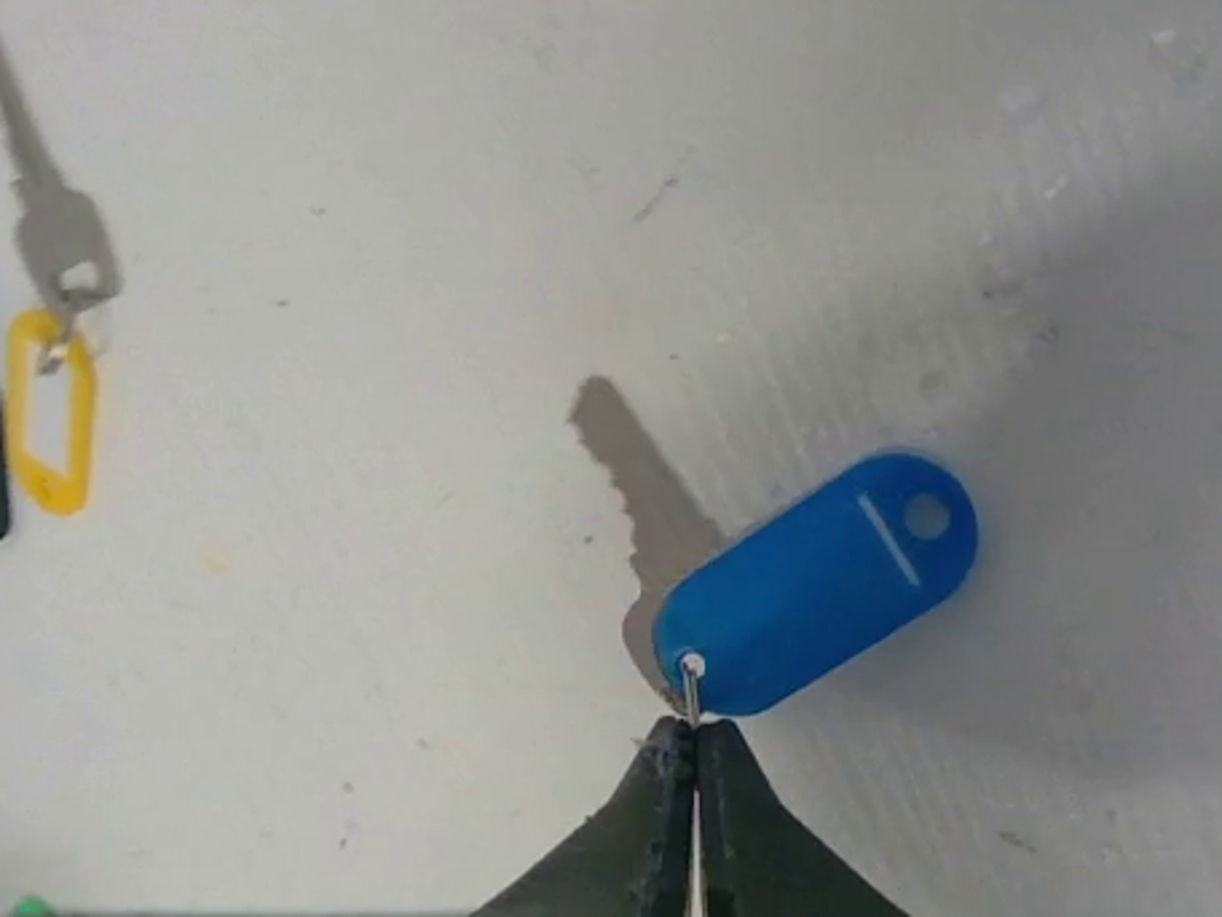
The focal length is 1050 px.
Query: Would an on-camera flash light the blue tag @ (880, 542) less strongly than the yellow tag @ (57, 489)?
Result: no
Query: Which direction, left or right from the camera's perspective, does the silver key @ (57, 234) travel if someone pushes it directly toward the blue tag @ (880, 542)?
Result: right
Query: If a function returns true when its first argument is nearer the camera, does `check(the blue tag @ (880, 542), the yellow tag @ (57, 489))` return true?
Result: yes
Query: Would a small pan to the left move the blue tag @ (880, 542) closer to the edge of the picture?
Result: yes
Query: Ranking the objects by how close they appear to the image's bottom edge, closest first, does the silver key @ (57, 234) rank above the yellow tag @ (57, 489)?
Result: no
